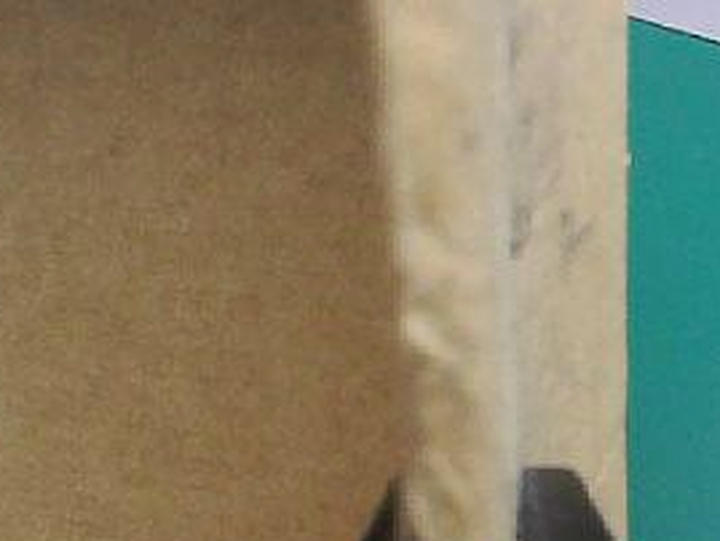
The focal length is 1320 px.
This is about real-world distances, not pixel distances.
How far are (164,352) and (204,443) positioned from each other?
0.63 inches

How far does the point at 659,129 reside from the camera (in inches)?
25.65

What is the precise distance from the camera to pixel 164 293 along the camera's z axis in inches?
8.29

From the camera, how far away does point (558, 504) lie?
0.109 meters

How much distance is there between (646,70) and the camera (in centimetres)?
67.8

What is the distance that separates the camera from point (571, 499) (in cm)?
11.0

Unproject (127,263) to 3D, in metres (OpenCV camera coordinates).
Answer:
(-0.036, -0.001, 0.212)

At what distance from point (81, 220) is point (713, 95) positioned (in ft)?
1.634

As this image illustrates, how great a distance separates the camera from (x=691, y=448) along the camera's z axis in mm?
544

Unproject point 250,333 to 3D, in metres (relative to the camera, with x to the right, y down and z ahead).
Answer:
(-0.017, 0.010, 0.207)

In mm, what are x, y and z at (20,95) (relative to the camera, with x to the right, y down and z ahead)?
(-53, -27, 211)

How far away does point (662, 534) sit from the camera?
1.731 feet

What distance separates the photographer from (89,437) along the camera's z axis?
0.222m

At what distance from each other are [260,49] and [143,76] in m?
0.020

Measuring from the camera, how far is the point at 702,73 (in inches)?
26.13
